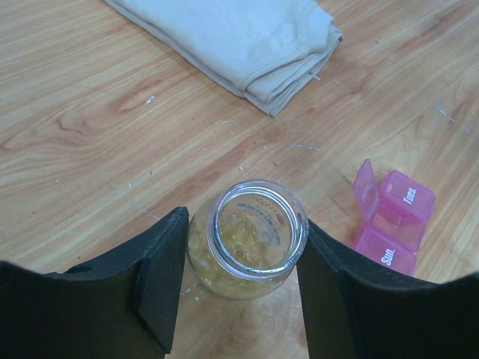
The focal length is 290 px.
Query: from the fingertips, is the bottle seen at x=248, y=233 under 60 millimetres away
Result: Yes
